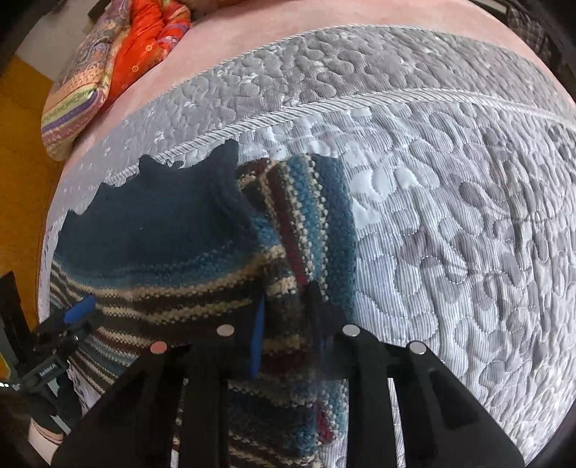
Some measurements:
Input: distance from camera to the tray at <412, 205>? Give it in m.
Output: The camera can't see the tray from here.
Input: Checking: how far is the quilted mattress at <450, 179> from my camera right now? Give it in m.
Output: 0.117 m
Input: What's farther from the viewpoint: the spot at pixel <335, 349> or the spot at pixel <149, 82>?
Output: the spot at pixel <149, 82>
